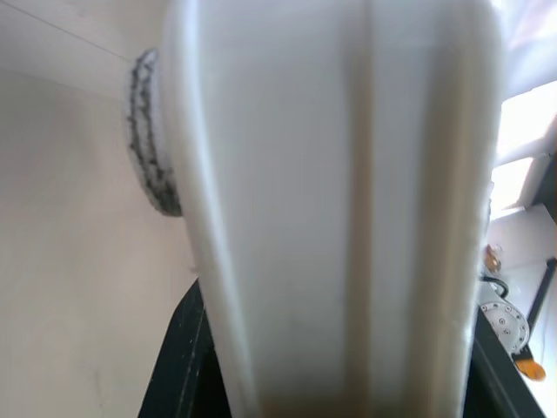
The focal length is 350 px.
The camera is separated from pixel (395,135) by 2.4in.
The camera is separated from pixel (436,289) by 2.6in.
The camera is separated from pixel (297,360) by 2.4in.
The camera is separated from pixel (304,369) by 2.4in.
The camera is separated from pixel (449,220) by 2.6in.
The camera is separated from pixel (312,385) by 2.4in.
